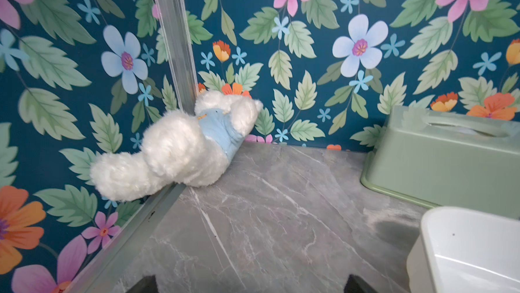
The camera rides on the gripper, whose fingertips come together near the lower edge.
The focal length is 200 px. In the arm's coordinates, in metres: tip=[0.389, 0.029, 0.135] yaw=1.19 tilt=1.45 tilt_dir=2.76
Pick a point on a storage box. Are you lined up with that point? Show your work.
Storage box: at (483, 271)
Spot straight below the gripper: below the image
Offset right in the image ≈ 0.256 m
Offset up in the image ≈ 0.072 m
Image right, in the arm's axes = (cos(yaw), sin(yaw)) = (cos(1.19), sin(1.19)) = (0.372, 0.928)
Image up, in the arm's axes = (-sin(yaw), cos(yaw)) = (-0.928, 0.372)
Move = offset right × image right + offset up × image up = 0.256 × (0.372, 0.928) + 0.072 × (-0.928, 0.372) = (0.028, 0.264) m
Target = tip + move = (0.389, 0.029) + (0.028, 0.264) = (0.417, 0.293) m
Length of the move = √(0.028² + 0.264²) = 0.265 m
Lined up (within 0.02 m)? 0.265 ≥ 0.02, so no
